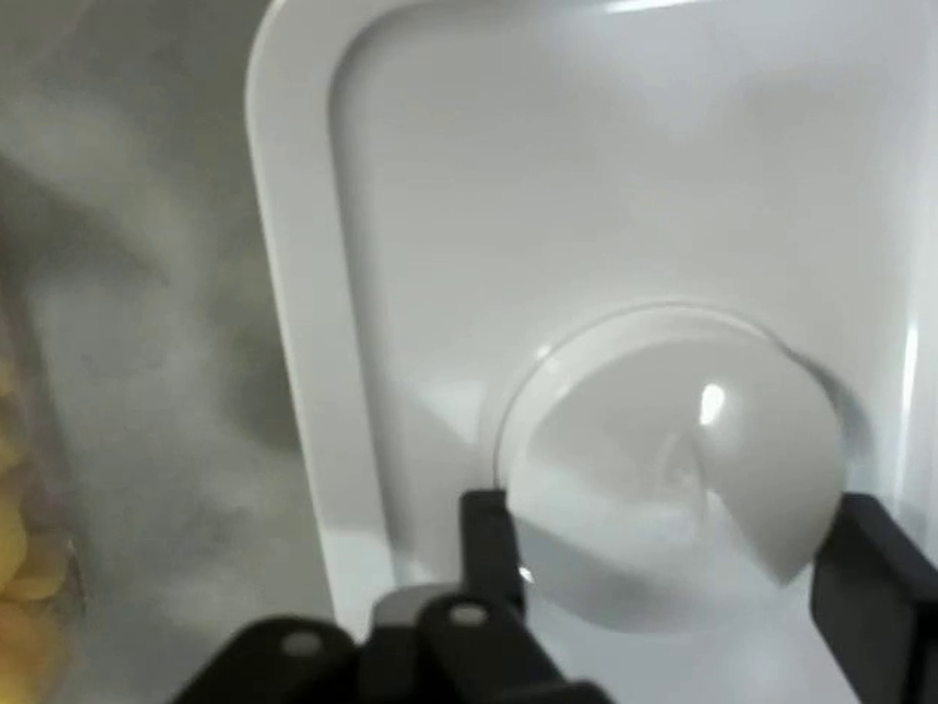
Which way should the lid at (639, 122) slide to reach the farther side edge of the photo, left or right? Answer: left
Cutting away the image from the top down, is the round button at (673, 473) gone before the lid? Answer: no
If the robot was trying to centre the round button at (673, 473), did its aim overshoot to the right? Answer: no
